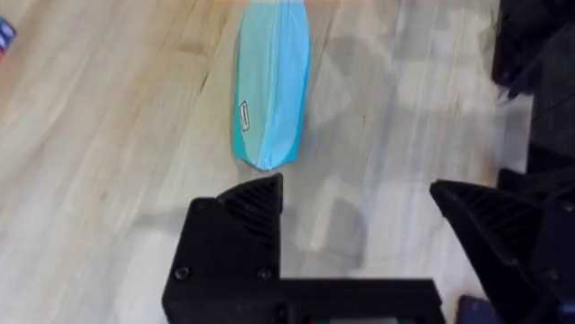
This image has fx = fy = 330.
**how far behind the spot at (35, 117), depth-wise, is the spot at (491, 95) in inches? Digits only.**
4.2

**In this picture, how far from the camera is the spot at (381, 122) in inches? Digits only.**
17.8

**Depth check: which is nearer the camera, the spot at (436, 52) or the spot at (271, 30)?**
spot at (271, 30)

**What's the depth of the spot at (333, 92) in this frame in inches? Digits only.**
17.8

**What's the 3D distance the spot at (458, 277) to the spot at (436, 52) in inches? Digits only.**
12.5

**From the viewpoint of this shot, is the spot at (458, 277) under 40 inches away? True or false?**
true

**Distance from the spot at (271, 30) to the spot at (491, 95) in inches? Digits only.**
13.7

